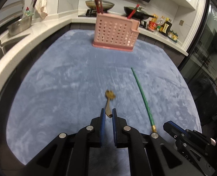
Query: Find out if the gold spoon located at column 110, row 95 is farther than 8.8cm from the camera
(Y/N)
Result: Y
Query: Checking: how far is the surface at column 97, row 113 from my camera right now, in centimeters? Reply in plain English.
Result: The surface at column 97, row 113 appears at a camera distance of 18.5cm.
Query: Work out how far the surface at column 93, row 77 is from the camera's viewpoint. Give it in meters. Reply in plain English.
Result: Looking through the camera, the surface at column 93, row 77 is about 0.244m away.
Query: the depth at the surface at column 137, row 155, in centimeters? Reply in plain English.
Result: From where the picture was taken, the surface at column 137, row 155 is about 4.8cm away.
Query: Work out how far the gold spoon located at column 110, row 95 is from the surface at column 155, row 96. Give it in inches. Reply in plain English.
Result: A string stretched from the gold spoon located at column 110, row 95 to the surface at column 155, row 96 would measure 5.6in.
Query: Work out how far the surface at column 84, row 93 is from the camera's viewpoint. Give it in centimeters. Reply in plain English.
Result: From where the picture was taken, the surface at column 84, row 93 is about 20.8cm away.
